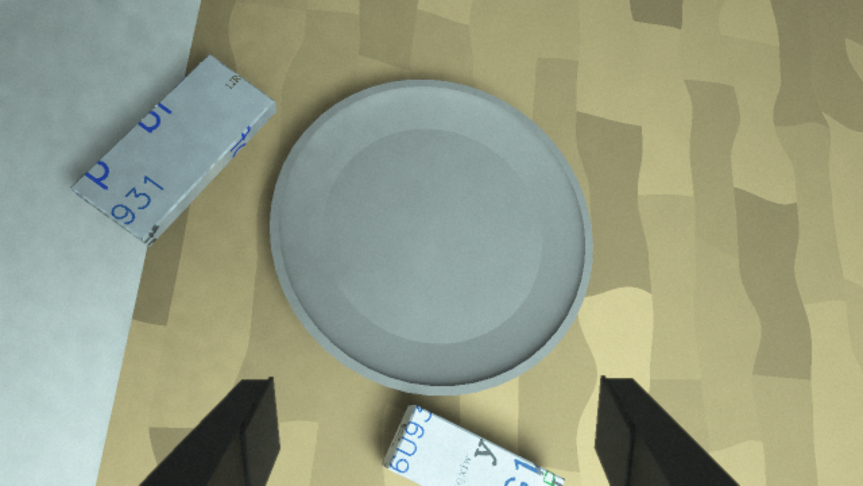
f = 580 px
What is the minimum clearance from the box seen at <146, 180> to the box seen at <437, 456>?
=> approx. 12.1 centimetres
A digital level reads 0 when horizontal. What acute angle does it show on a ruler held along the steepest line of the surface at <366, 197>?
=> approx. 0°
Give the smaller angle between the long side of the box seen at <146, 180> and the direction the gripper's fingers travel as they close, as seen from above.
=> approx. 56°
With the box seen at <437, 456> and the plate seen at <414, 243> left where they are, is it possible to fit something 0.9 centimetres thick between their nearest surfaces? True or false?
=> false
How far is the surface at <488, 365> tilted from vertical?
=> approx. 66°
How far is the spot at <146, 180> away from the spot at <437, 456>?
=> approx. 15.5 centimetres
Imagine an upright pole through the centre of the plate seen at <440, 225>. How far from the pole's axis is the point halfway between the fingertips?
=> approx. 8.2 centimetres
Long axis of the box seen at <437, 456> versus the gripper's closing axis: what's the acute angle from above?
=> approx. 25°
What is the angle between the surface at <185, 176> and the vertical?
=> approx. 90°
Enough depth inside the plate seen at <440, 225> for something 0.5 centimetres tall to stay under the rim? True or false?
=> true
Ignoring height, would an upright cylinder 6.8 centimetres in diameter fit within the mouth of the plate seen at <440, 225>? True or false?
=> true
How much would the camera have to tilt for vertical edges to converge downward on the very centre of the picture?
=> approx. 20°
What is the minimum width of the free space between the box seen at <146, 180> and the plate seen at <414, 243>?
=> approx. 1.8 centimetres
